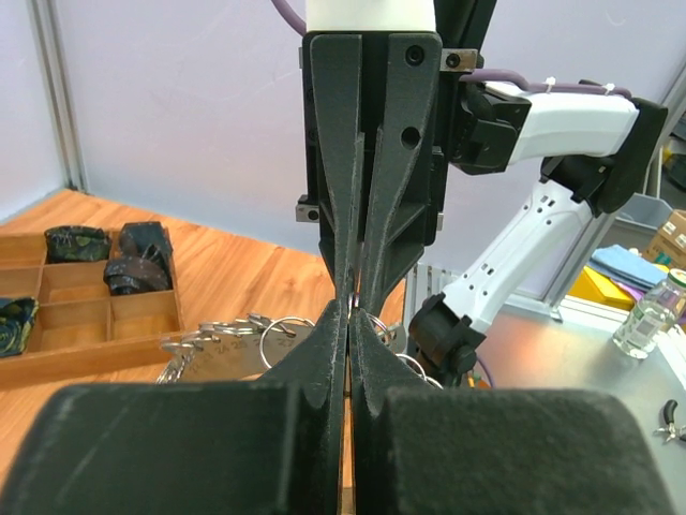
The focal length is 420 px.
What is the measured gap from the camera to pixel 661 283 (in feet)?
2.34

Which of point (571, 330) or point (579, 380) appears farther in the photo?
point (571, 330)

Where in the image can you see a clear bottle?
[650,317]

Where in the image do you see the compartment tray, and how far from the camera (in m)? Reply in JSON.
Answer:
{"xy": [87, 358], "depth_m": 0.503}

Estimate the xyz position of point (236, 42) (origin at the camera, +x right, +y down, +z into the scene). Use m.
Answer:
(-0.189, -0.366, 0.694)

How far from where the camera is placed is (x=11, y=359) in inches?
18.18

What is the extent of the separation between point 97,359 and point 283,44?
0.55 m

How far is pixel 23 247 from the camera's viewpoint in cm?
63.5

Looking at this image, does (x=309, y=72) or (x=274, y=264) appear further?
(x=274, y=264)

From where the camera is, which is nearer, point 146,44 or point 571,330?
point 146,44

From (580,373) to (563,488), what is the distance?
0.79 meters

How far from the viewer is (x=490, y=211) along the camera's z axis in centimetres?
79.3

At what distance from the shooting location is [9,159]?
729 millimetres

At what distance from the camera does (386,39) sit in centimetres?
17.7

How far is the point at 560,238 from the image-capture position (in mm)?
495

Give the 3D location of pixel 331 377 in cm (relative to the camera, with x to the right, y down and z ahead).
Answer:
(-0.4, 2.3, 8.4)

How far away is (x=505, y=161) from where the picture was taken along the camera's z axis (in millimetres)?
309

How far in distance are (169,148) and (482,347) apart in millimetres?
694

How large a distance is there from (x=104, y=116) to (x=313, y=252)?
48.6 cm
